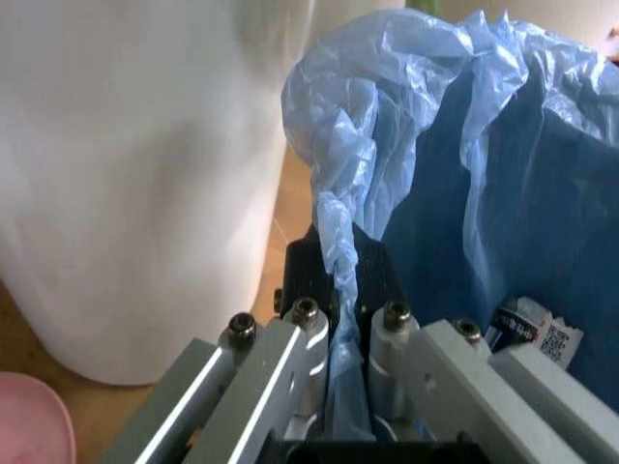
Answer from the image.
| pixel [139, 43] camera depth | 196 millimeters |
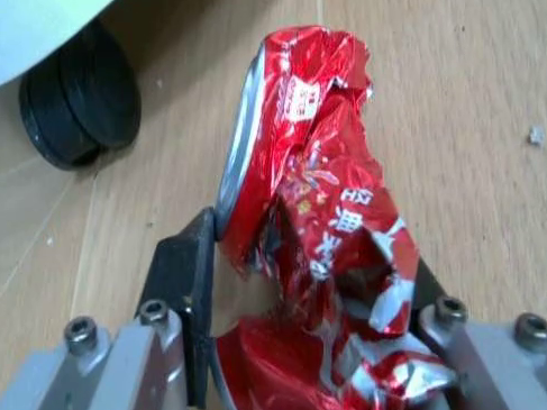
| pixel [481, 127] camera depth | 140 millimeters |
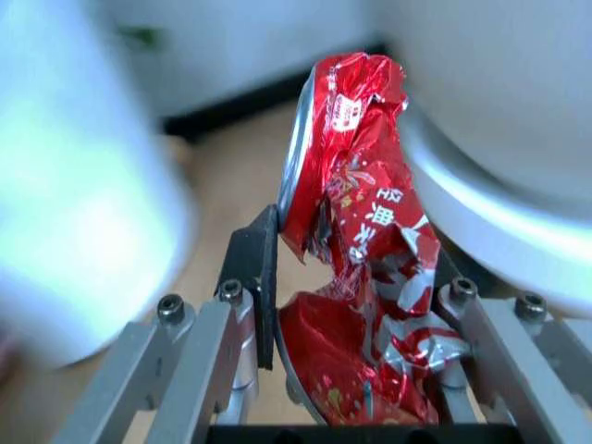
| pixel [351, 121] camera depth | 113 millimeters |
